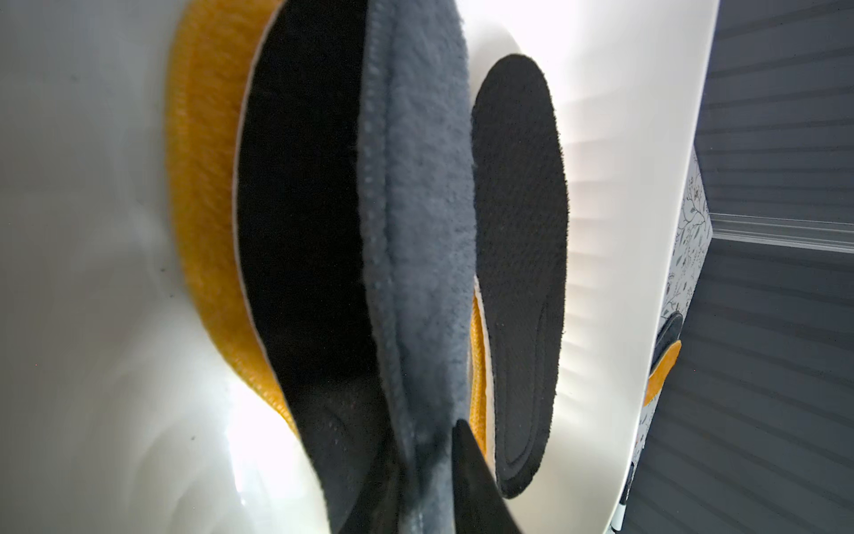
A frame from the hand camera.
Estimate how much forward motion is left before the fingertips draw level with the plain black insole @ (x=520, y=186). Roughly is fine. The approach-axis offset between the TCP and the plain black insole @ (x=520, y=186) is 8 centimetres.
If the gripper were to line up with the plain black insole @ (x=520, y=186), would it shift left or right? In the photo, the plain black insole @ (x=520, y=186) is found to the right of the gripper.
